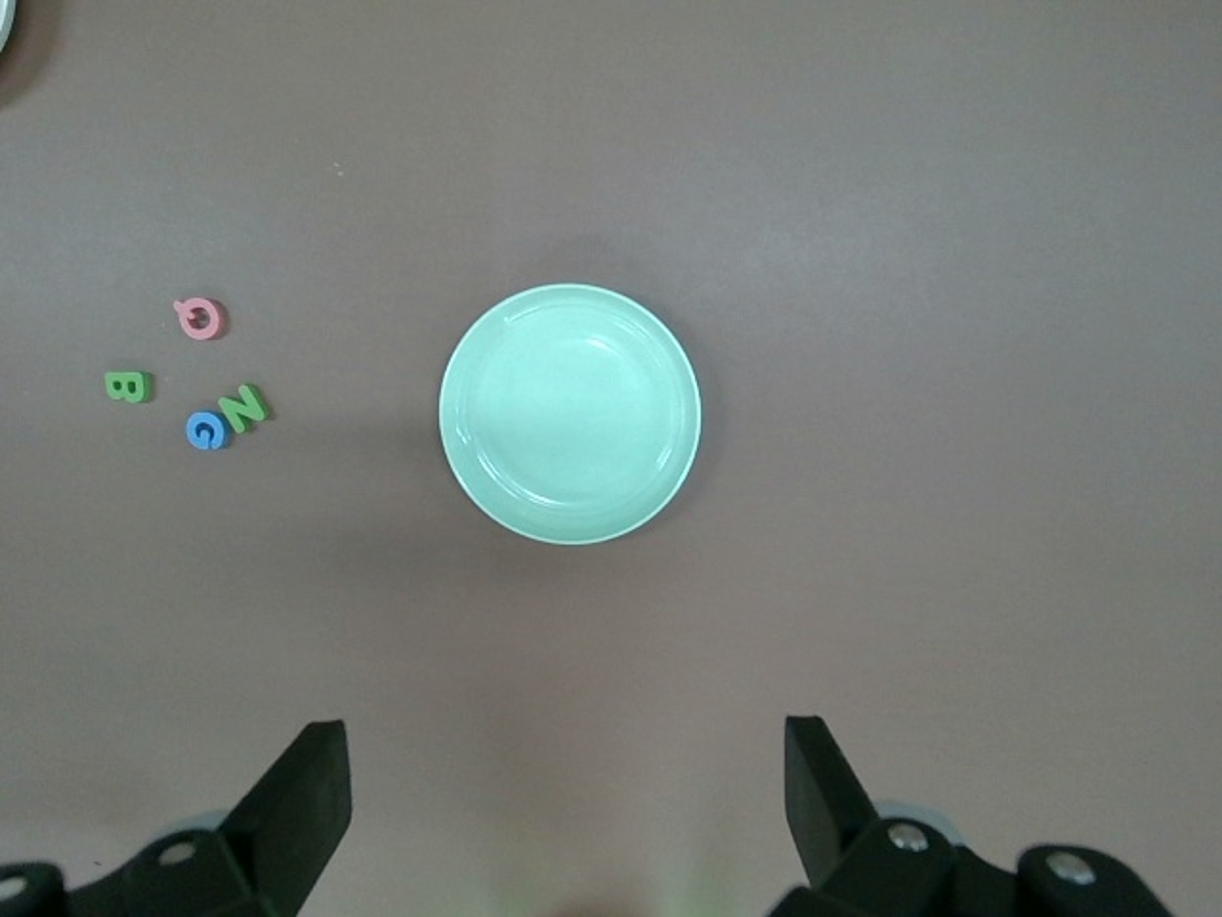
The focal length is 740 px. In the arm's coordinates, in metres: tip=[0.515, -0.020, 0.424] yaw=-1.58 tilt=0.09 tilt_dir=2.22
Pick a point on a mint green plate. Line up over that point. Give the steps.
Mint green plate: at (569, 396)
Going straight down, the gripper lands at: (633, 446)
Error right in the picture ~ -0.050 m
Error up in the picture ~ 0.040 m
Picture right, in the arm's axes = (cos(yaw), sin(yaw)) = (cos(-1.58), sin(-1.58)) = (-0.009, -1.000)
Picture up, in the arm's axes = (-sin(yaw), cos(yaw)) = (1.000, -0.009)
Move = error right * picture right + error up * picture up = -0.050 * (-0.009, -1.000) + 0.040 * (1.000, -0.009) = (0.040, 0.050) m
New position = tip + move = (0.515, -0.020) + (0.040, 0.050) = (0.555, 0.030) m
Length of the move = sqrt(0.040**2 + 0.050**2) = 0.064 m
Lined up already (within 0.02 m)? 0.064 >= 0.02, so no
